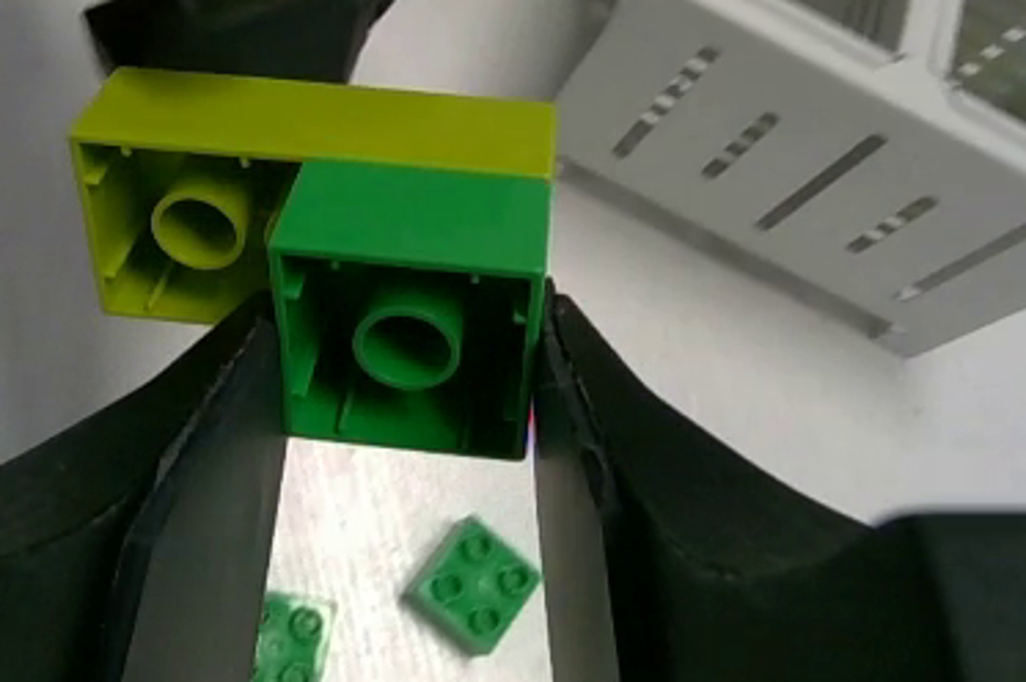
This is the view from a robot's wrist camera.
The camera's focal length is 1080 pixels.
For a 1 centimetre opening, is the small green brick at x=471, y=589 narrow enough? Answer yes or no.
no
which of the small green brick at x=471, y=589 and the yellow-green lego does the camera see from farther away
small green brick
How far does the small green brick at x=471, y=589 sit from the yellow-green lego at x=185, y=158, in cm? Leave out the unit.
24.6
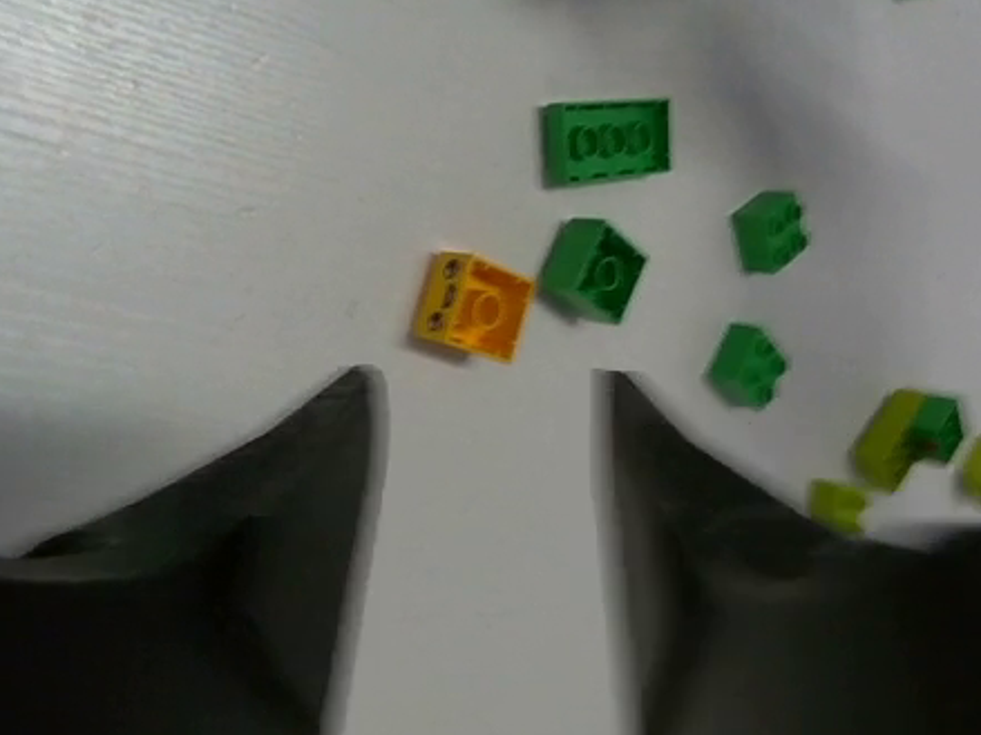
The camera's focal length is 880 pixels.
For a 8 centimetres opening, is the green lego at x=595, y=141 narrow enough? Answer yes or no.
yes
which of the small green brick at x=745, y=369 and the green lego at x=595, y=141 does the camera see from farther away
small green brick
How far does the small green brick at x=745, y=369 sit from the green lego at x=595, y=141, in cm? Leave out the unit.
14.5
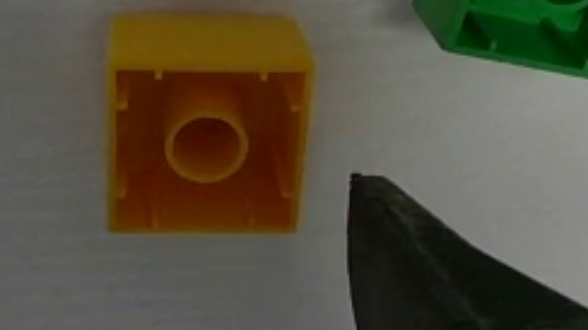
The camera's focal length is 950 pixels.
For a 2.1 centimetres opening, is the orange-yellow lego narrow enough? Answer yes or no.
no
